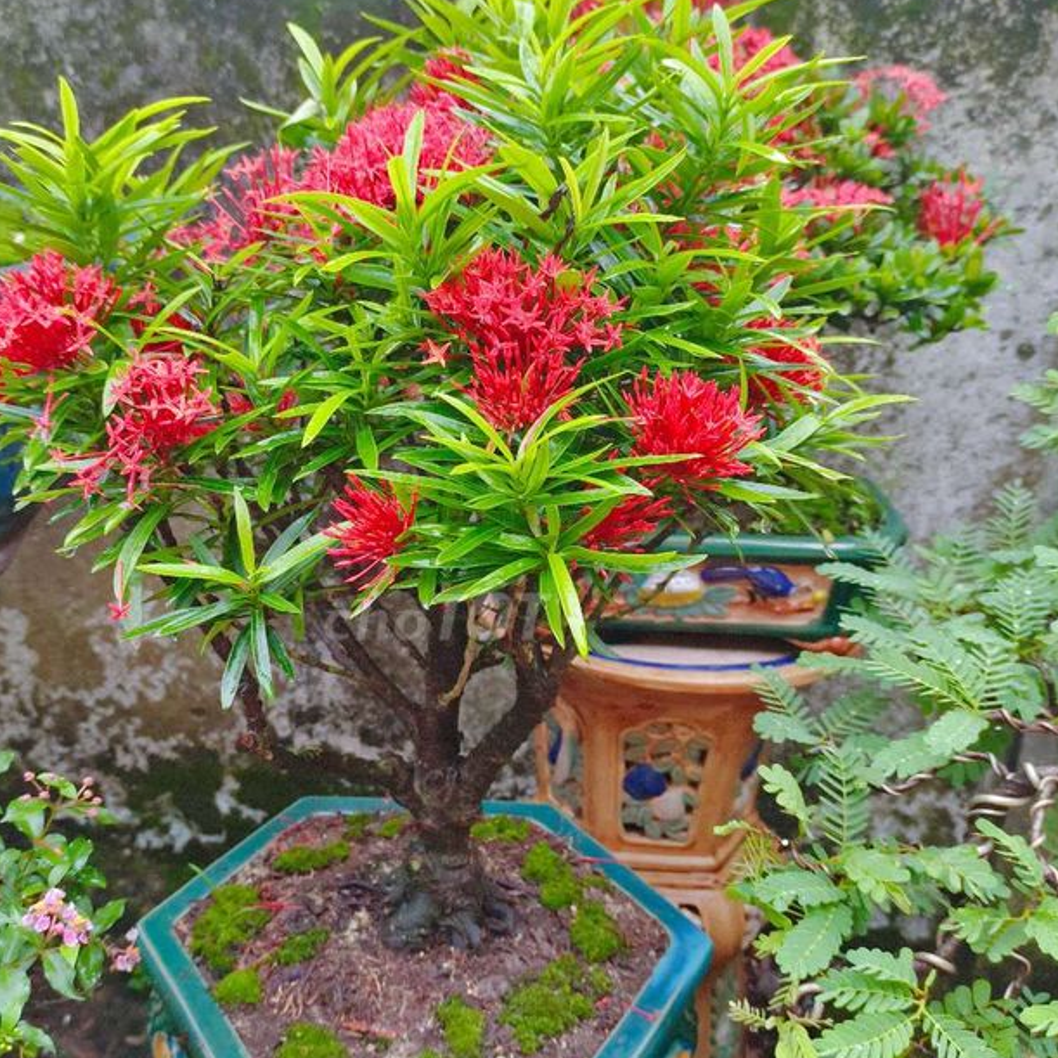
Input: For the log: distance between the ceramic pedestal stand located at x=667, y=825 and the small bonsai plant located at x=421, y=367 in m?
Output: 0.67 metres
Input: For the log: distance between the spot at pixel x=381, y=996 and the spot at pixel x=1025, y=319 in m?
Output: 0.96 metres
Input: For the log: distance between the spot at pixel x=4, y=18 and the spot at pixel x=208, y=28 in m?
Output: 0.20 metres
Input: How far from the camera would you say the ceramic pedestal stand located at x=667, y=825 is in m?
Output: 1.56 metres
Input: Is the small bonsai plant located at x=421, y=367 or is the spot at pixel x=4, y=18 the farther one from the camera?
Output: The spot at pixel x=4, y=18
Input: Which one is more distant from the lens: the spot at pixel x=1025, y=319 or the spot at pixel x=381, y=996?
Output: The spot at pixel x=1025, y=319
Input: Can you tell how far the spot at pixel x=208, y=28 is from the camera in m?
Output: 1.69 metres
